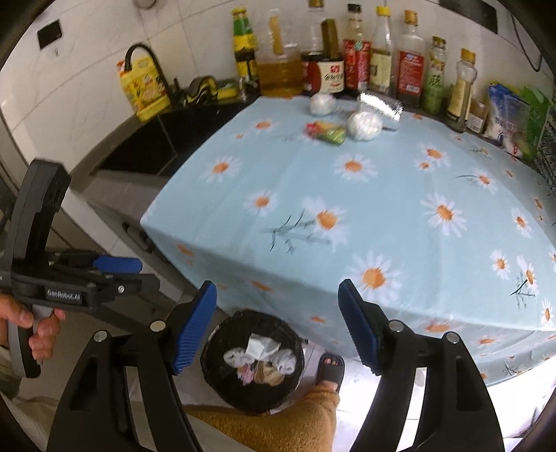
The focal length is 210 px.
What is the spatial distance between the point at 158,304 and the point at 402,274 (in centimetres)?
110.7

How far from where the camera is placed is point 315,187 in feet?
0.789

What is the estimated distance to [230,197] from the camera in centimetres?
25.2

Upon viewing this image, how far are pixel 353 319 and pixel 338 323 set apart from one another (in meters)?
0.174

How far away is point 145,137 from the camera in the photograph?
0.569 m

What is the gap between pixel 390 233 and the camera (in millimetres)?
190

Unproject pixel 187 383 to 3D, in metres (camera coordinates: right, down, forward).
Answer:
(-0.443, 0.771, 0.810)

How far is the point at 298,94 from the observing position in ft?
1.454

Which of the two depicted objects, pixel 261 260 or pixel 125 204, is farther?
pixel 125 204

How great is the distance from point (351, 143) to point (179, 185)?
263mm

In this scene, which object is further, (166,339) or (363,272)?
(363,272)

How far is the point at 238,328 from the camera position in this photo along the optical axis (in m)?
0.503

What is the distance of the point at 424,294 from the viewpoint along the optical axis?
148 millimetres

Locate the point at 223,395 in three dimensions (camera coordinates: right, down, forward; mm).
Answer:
(-120, 379, 373)

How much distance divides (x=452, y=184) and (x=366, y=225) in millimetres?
168

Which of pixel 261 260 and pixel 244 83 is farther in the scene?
pixel 244 83

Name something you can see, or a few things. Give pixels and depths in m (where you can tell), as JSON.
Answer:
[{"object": "red-green wrapper", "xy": [327, 132], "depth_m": 0.279}, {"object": "black sink", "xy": [153, 146], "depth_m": 0.610}, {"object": "yellow jug", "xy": [144, 89], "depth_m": 0.498}, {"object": "sandal", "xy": [330, 367]}, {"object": "daisy tablecloth", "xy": [348, 216], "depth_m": 0.210}, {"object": "black trash bin", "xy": [254, 362], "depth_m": 0.477}]

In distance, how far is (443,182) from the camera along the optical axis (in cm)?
22.0
